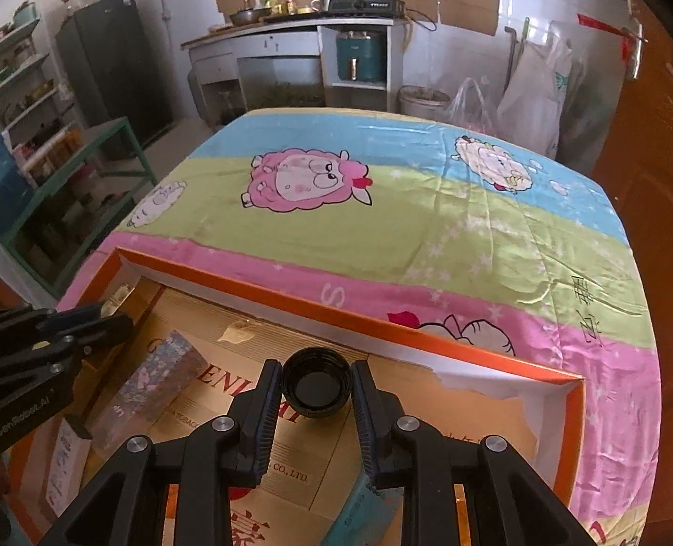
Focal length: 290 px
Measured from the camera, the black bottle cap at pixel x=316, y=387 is 12 cm away.
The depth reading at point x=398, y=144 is 28 cm.
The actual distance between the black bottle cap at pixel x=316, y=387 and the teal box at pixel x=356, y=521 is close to 6 cm.
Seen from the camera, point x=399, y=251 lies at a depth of 19 cm.
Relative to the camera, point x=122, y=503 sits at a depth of 4 cm.
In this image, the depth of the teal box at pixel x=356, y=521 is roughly 9 cm.
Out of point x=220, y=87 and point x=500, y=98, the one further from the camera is point x=220, y=87.
